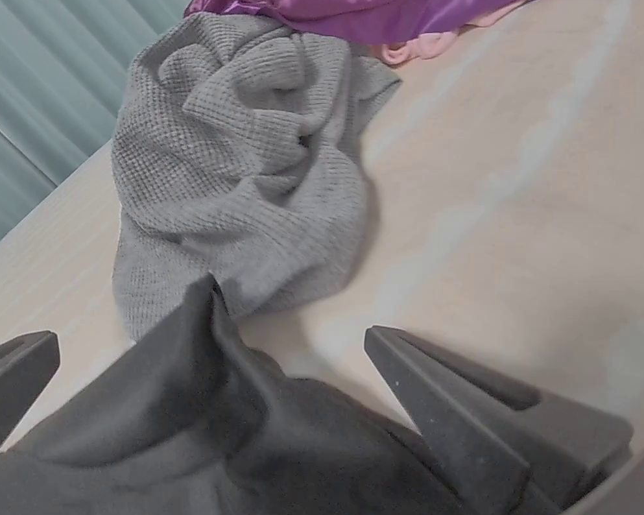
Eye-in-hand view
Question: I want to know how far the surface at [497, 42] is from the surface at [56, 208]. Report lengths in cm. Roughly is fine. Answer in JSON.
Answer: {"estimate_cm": 86}

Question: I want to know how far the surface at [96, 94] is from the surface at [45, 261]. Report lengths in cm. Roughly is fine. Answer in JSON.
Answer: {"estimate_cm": 102}

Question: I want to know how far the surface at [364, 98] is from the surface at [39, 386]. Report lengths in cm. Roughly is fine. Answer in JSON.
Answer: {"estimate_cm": 22}

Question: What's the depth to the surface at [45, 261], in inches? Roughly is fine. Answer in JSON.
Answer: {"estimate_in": 16}

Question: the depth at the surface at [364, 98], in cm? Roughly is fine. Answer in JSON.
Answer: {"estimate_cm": 20}

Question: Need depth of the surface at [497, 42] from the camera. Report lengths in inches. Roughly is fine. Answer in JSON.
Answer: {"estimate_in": 7}

